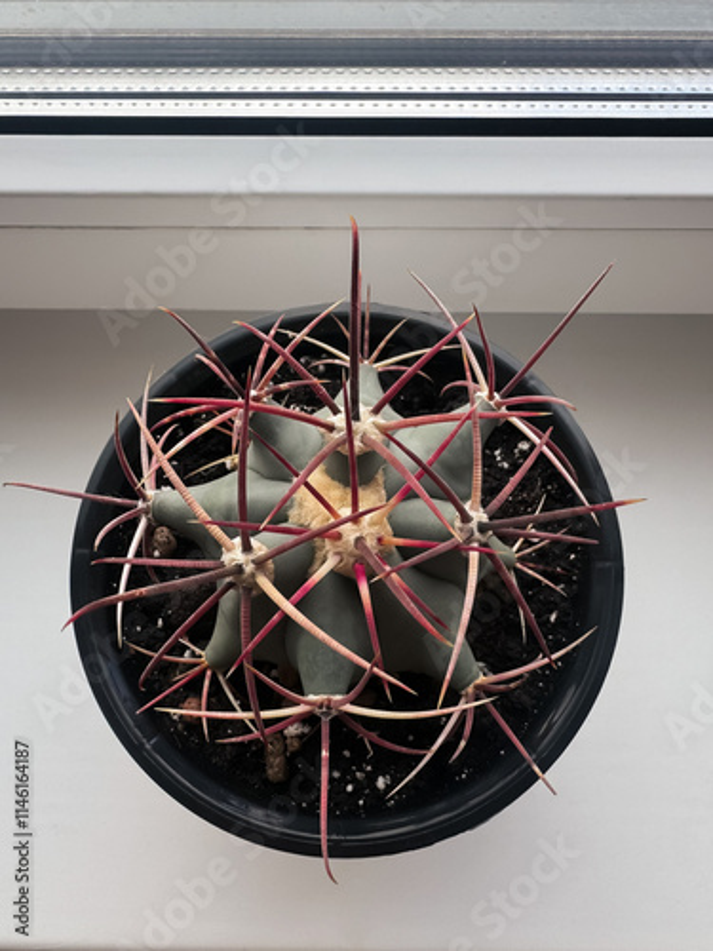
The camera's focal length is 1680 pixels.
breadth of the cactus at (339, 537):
13.3 centimetres
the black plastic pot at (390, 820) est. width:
13.7 centimetres
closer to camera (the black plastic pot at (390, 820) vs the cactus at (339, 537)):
The cactus
